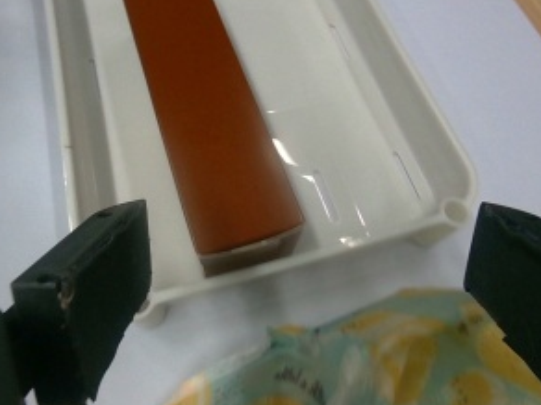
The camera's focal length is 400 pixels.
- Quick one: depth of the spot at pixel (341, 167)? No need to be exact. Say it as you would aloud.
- Twenty-five centimetres.
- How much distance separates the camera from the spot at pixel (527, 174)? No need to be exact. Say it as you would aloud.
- Twenty-seven centimetres.
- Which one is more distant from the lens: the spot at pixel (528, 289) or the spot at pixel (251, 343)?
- The spot at pixel (251, 343).
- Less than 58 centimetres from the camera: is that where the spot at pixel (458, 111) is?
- Yes.
